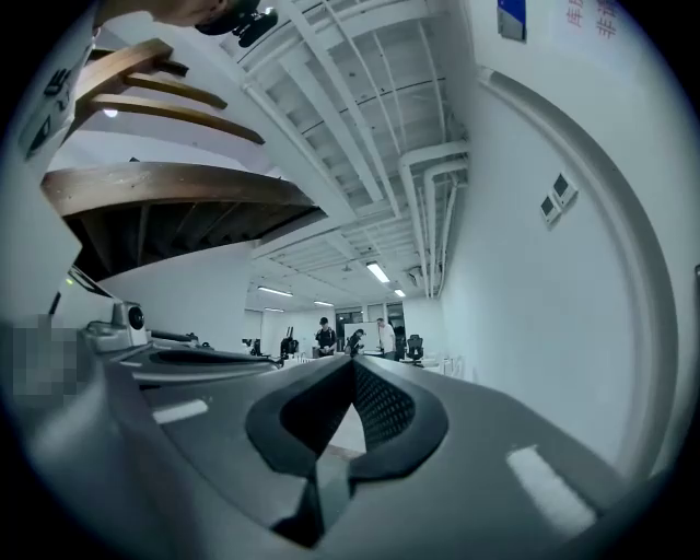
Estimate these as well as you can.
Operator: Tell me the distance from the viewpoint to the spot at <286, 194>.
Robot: 1103 millimeters
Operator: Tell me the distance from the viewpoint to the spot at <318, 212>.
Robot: 1756 millimeters
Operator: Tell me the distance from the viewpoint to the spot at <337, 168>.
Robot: 1348 millimeters
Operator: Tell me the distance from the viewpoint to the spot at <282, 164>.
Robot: 1022 millimeters
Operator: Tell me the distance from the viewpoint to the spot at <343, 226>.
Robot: 1831 millimeters
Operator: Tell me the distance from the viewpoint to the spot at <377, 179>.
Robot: 1366 millimeters
